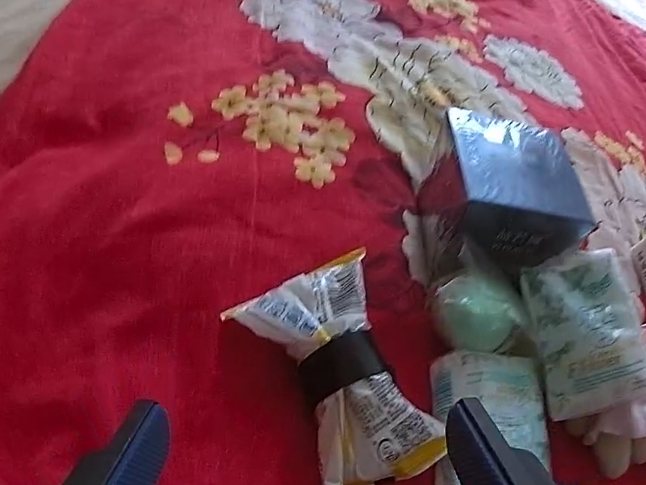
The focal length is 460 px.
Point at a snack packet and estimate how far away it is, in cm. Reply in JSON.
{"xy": [354, 375], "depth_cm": 17.8}
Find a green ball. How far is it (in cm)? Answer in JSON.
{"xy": [474, 315], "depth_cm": 19.3}
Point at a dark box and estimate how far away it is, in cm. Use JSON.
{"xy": [515, 191], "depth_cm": 20.4}
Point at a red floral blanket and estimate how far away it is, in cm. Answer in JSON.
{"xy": [91, 210], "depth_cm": 21.5}
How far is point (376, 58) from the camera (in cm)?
34.0
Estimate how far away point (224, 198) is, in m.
0.235
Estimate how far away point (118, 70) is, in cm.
27.6
